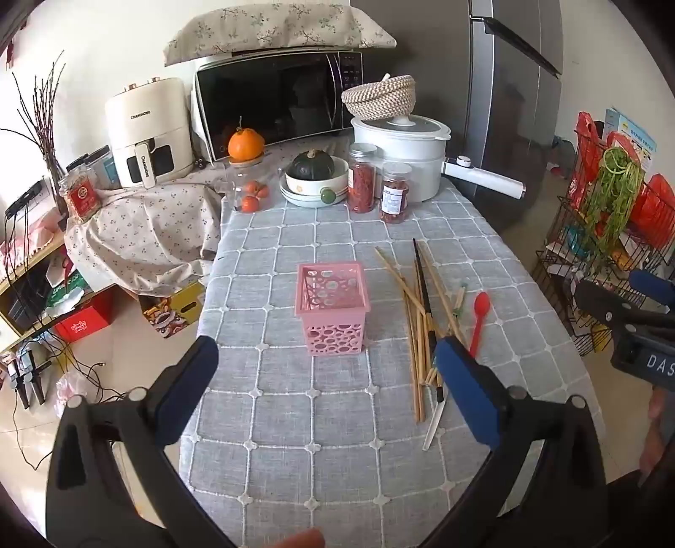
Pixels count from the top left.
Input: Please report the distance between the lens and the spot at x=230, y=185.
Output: The depth is 53.0 cm.
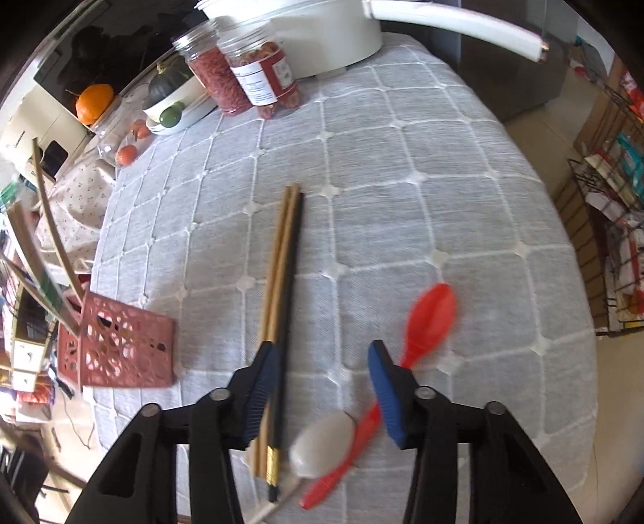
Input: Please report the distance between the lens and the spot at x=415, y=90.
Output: The depth is 19.9 cm.
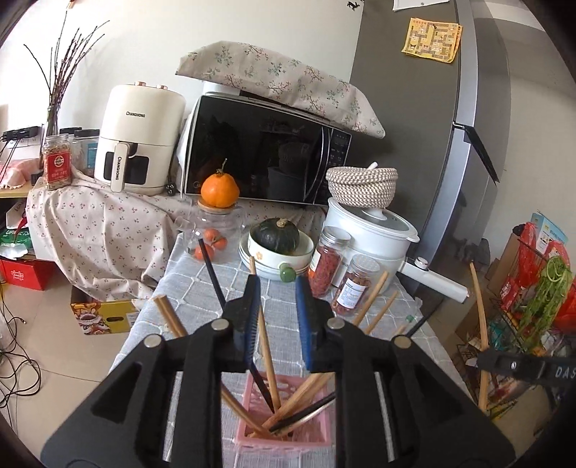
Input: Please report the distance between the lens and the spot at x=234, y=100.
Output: The depth is 44.0 cm.
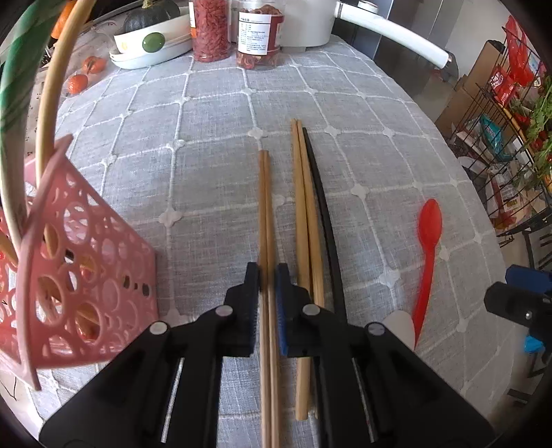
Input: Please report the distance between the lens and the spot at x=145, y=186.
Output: The depth is 14.6 cm.
